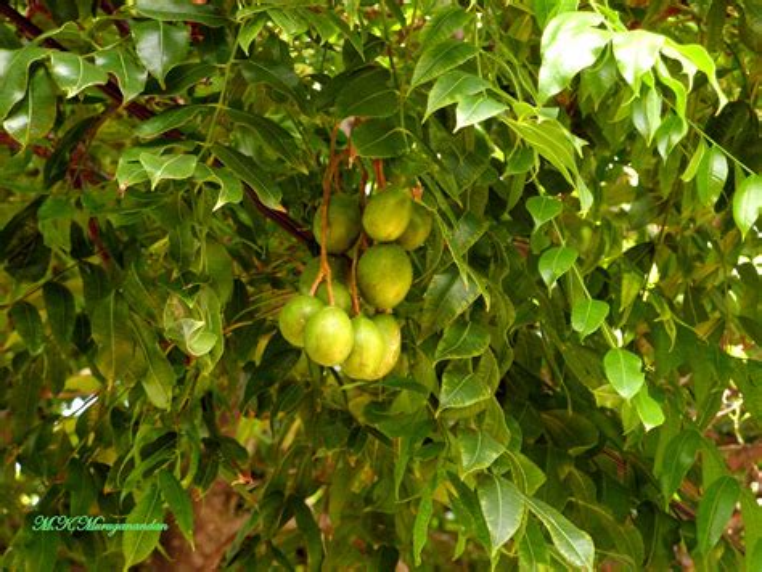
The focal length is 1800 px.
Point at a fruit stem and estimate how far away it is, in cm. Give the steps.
Pixel: (325, 219)
Opposite edges: (328, 304), (336, 124)
Size in the image = sqrt((336 - 328)^2 + (304 - 124)^2) = 180 px
Actual size: about 11.0 cm
Distance from the camera = focal length * actual size / size in the image = 1800 * 11.0 / 180 = 110.0 cm
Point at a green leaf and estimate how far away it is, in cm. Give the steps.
Pixel: (155, 368)
Opposite edges: (142, 325), (166, 408)
Size in the image = sqrt((166 - 142)^2 + (408 - 325)^2) = 86 px
Actual size: about 5.5 cm
Distance from the camera = focal length * actual size / size in the image = 1800 * 5.5 / 86 = 115.1 cm
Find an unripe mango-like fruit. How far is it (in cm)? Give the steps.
Pixel: (364, 349)
Opposite edges: (360, 378), (368, 318)
Size in the image = sqrt((368 - 360)^2 + (378 - 318)^2) = 61 px
Actual size: about 3.5 cm
Distance from the camera = focal length * actual size / size in the image = 1800 * 3.5 / 61 = 103.3 cm
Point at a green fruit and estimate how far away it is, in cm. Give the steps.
Pixel: (385, 275)
Opposite edges: (383, 309), (386, 245)
Size in the image = sqrt((386 - 383)^2 + (309 - 245)^2) = 64 px
Actual size: about 3.8 cm
Distance from the camera = focal length * actual size / size in the image = 1800 * 3.8 / 64 = 106.9 cm
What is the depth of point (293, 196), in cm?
123.5
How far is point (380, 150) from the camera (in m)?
1.04
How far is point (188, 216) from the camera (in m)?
1.07
